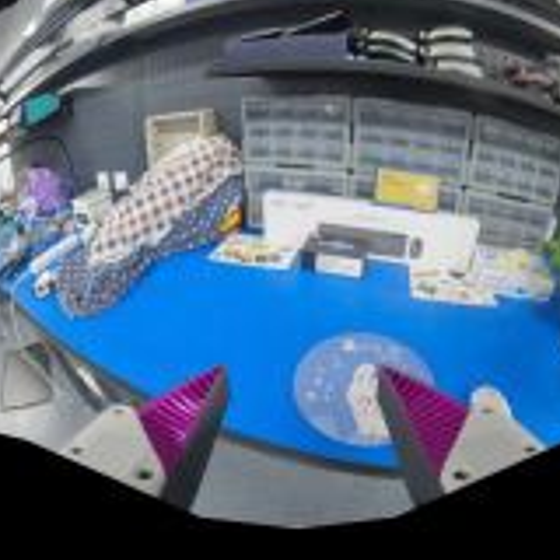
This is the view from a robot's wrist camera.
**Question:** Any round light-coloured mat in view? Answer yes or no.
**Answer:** yes

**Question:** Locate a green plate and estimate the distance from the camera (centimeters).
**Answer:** I can't find the green plate in this picture.

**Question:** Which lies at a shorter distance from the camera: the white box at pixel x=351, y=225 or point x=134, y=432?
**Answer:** Point x=134, y=432 is closest.

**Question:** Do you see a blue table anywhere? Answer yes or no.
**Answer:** yes

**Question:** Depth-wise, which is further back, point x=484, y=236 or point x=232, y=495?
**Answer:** Point x=232, y=495.

